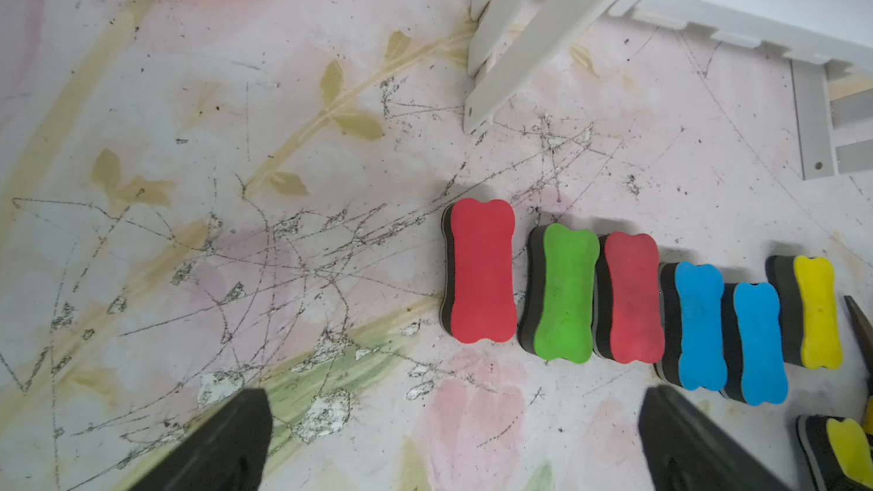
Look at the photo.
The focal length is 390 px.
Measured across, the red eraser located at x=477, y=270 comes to 3.6 cm.
